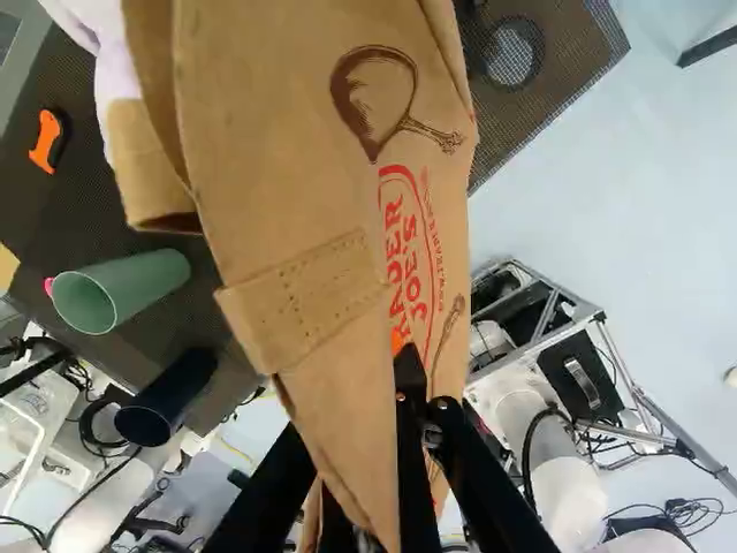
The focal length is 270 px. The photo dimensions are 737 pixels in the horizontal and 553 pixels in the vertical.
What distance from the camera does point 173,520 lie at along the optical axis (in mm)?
1788

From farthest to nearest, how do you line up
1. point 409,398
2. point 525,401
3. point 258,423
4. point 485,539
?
point 258,423 → point 525,401 → point 409,398 → point 485,539

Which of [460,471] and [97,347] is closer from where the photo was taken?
[460,471]

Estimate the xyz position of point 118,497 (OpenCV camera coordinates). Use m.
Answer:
(-0.635, 0.514, 0.640)

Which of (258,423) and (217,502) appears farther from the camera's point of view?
(217,502)

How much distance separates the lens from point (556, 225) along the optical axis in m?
1.083

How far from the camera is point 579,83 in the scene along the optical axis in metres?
0.390

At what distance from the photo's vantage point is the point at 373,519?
0.078m

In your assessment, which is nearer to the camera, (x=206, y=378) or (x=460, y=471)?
(x=460, y=471)

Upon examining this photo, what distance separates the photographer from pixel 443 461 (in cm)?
11.7

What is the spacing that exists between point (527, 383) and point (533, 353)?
0.080 meters

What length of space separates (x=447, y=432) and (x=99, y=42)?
1.535 feet

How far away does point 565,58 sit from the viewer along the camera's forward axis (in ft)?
1.251

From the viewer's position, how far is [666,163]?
3.243ft

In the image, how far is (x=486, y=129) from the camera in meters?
0.415

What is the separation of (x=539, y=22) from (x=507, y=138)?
152 millimetres

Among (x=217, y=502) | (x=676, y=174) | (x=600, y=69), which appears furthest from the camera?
(x=217, y=502)

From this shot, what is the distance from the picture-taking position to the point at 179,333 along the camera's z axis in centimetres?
54.9

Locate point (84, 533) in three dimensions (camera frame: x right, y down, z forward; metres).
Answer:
(-0.625, 0.527, 0.539)

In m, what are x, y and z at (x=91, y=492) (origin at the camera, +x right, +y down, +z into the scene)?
(-0.662, 0.476, 0.599)

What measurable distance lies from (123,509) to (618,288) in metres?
1.827

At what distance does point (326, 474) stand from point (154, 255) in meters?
0.519

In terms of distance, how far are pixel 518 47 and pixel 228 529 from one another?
0.562m
